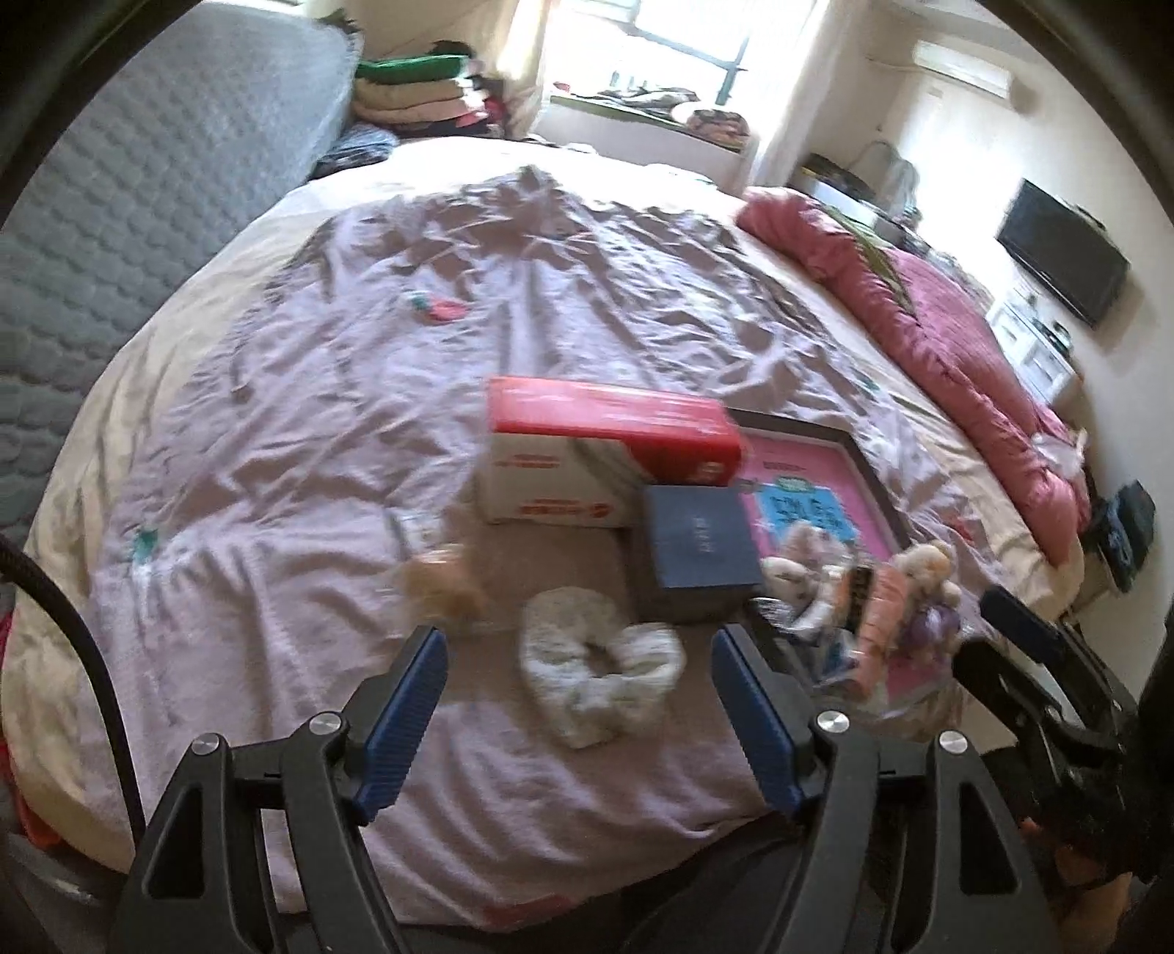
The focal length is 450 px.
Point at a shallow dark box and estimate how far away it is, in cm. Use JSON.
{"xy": [695, 568], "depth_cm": 25.9}
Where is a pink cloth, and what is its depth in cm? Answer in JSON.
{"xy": [947, 349], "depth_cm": 69.7}
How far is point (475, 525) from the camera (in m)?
0.299
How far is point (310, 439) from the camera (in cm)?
30.0
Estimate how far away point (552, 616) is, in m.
0.261
